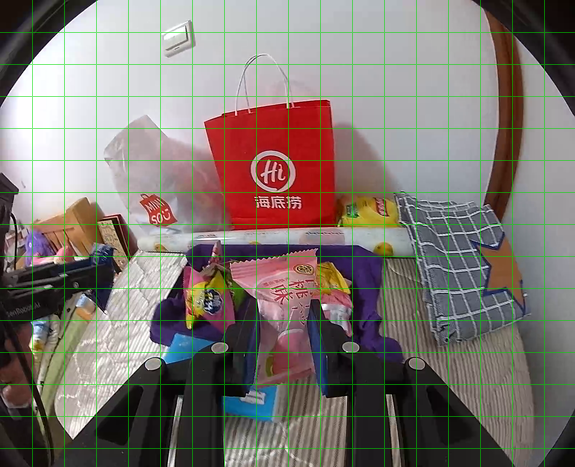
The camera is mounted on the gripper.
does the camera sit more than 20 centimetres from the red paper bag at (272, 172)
yes
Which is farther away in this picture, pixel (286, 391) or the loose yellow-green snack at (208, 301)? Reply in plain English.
Of pixel (286, 391) and the loose yellow-green snack at (208, 301), the camera is farther from the loose yellow-green snack at (208, 301).
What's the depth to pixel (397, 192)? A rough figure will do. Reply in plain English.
The z-distance from the camera to pixel (397, 192) is 49 centimetres.
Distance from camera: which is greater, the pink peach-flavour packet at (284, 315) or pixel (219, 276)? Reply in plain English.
Between the pink peach-flavour packet at (284, 315) and pixel (219, 276), the greater distance from the camera belongs to pixel (219, 276).
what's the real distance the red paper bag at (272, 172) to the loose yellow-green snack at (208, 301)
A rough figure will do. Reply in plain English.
The distance from the red paper bag at (272, 172) to the loose yellow-green snack at (208, 301) is 25 centimetres.
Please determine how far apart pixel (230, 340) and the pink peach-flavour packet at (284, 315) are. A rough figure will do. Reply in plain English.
The real-world distance between pixel (230, 340) and the pink peach-flavour packet at (284, 315) is approximately 3 centimetres.
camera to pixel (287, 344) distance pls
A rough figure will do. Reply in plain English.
Pixel (287, 344) has a depth from the camera of 10 centimetres.
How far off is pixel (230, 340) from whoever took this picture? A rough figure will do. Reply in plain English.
Pixel (230, 340) has a depth from the camera of 8 centimetres.
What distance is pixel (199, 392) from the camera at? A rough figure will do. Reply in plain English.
From the lens, pixel (199, 392) is about 5 centimetres away.
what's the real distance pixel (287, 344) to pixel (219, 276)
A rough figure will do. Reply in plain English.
As the crow flies, pixel (287, 344) to pixel (219, 276) is 26 centimetres.
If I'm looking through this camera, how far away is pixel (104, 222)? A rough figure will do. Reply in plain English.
Pixel (104, 222) has a depth from the camera of 69 centimetres.
